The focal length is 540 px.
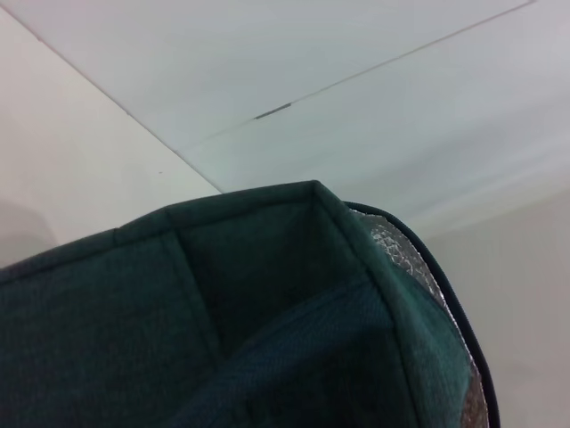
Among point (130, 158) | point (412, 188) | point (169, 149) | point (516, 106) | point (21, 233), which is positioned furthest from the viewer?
point (412, 188)

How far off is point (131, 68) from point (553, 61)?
51.1 cm

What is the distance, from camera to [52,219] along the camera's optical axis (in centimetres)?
34.1

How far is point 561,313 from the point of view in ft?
4.78

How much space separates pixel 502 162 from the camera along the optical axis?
100.3 cm

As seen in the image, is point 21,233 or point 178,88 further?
point 178,88

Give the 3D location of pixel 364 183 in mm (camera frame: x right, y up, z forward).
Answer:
(138, 54, 877)

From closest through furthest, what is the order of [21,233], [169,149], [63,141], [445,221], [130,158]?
[21,233]
[63,141]
[130,158]
[169,149]
[445,221]

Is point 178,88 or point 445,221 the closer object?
point 178,88

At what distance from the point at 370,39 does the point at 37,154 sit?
314 mm

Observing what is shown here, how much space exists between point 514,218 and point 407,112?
96.0cm

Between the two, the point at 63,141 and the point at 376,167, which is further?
the point at 376,167

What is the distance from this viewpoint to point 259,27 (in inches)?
17.66

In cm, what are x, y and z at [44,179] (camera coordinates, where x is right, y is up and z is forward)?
(-14.9, 2.4, 34.9)

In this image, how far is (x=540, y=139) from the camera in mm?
945

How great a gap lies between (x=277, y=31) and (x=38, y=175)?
22.9 centimetres

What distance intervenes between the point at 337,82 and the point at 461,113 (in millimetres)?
250

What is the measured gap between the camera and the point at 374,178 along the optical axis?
87.2 centimetres

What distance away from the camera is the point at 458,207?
4.031 feet

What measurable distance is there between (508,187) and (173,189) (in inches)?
35.11

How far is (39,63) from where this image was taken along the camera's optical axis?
15.42 inches

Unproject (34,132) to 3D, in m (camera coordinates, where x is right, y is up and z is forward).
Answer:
(-0.159, 0.055, 0.356)

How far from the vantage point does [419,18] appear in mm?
502
